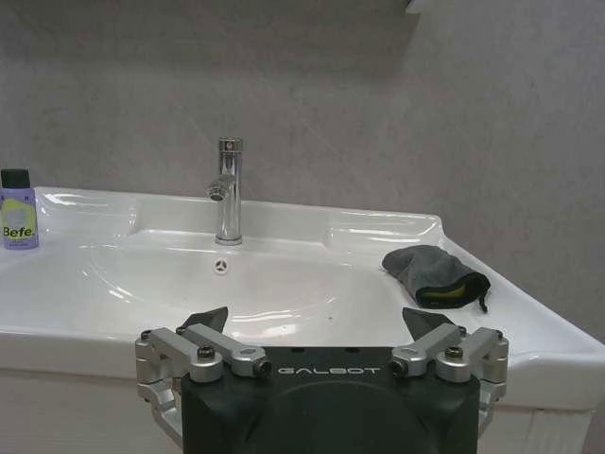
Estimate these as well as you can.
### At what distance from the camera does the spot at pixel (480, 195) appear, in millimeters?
Estimated at 733 millimeters.

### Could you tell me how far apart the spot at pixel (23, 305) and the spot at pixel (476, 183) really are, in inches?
It comes to 30.8 inches.

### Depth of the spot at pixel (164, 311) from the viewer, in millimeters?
Close to 632 millimeters.

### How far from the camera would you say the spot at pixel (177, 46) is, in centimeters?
Approximately 67.7 centimeters.

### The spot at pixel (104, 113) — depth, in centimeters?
70.8 centimeters or so.

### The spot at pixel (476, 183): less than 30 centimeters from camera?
no

